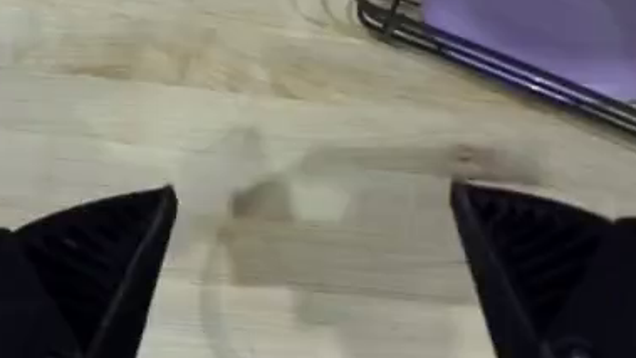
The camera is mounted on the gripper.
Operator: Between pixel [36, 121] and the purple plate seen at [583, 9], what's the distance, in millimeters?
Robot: approx. 372 mm
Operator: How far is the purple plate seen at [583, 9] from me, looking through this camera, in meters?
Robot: approx. 0.374 m
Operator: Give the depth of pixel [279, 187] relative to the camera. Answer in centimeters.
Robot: approx. 44.4 cm
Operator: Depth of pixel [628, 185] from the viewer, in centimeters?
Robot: approx. 46.6 cm
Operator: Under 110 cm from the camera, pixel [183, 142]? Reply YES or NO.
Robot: YES
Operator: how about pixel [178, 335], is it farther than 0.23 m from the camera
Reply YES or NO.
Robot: YES
